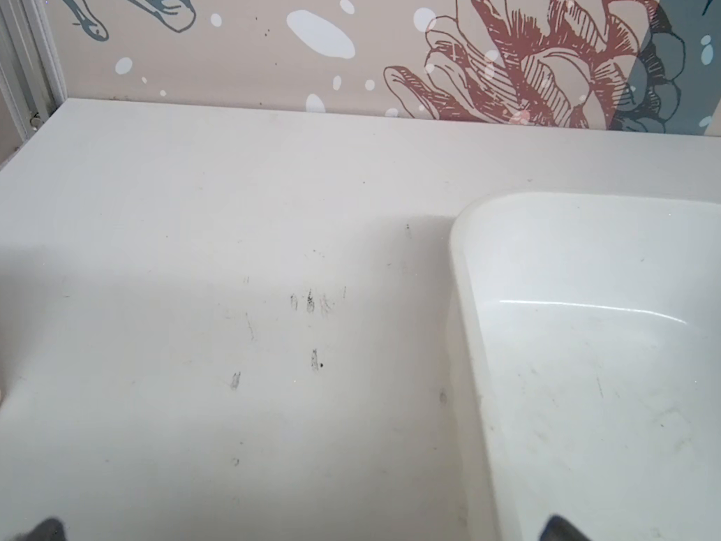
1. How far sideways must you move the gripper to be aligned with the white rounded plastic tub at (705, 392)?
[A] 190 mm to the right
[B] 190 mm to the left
[A]
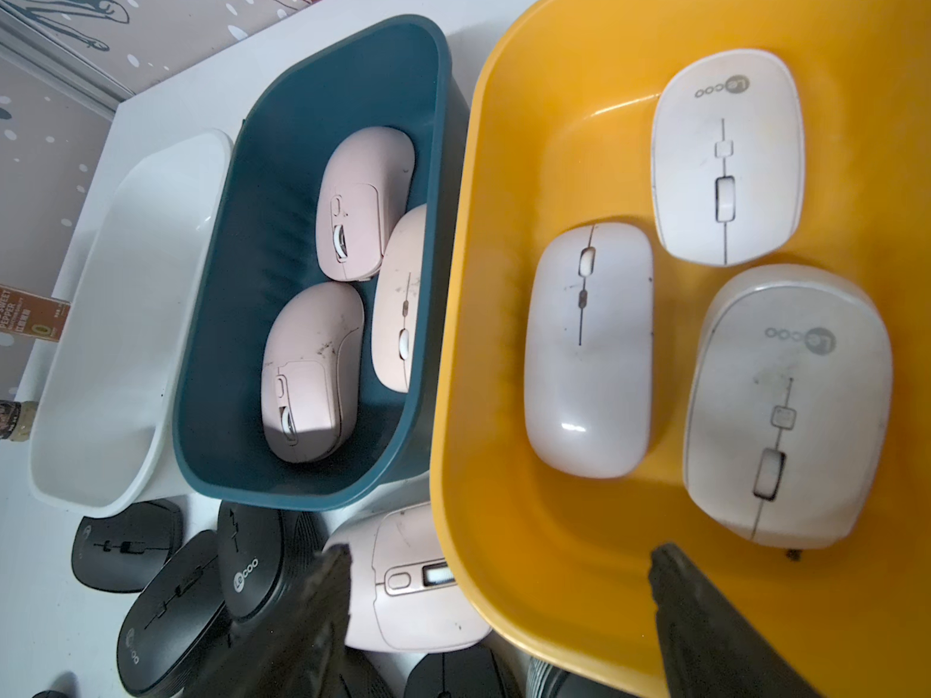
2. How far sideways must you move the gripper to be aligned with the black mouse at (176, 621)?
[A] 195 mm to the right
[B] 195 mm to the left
[B]
